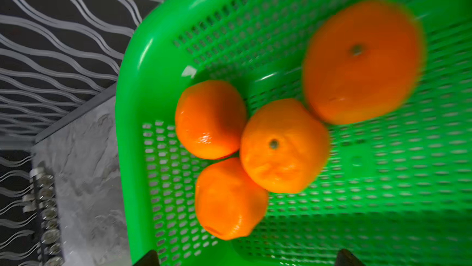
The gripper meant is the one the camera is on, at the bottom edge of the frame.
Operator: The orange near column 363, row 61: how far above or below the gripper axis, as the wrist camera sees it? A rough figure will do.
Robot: up by 87 millimetres
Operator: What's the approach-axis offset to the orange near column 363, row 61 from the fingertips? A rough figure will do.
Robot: roughly 65 millimetres
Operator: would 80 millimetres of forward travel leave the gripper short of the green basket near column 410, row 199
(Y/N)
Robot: N
